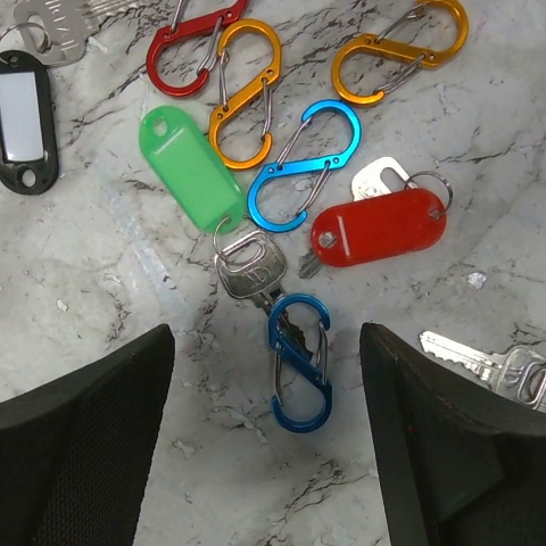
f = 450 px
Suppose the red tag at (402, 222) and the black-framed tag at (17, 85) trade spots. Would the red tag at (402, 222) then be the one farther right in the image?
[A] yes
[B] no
B
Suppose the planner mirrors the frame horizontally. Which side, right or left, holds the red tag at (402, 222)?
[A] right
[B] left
B
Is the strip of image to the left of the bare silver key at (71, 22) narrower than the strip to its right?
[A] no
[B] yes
B
